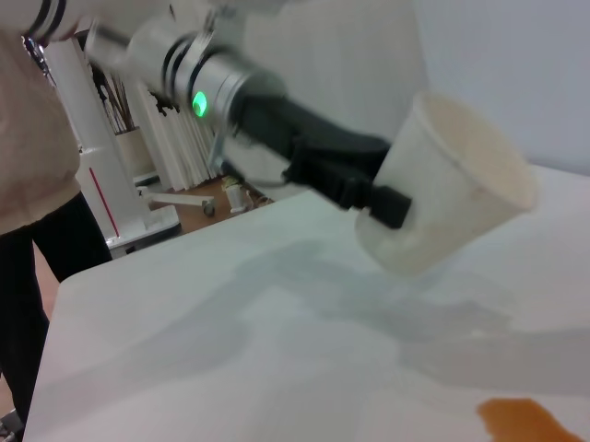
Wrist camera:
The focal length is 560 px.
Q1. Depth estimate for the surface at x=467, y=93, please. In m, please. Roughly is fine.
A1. 0.8

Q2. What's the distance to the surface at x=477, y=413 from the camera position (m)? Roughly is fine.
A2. 0.3

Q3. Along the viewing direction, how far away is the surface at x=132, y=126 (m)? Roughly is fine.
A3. 4.7

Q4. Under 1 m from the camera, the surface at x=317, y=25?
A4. no

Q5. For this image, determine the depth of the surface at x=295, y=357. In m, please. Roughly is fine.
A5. 0.4

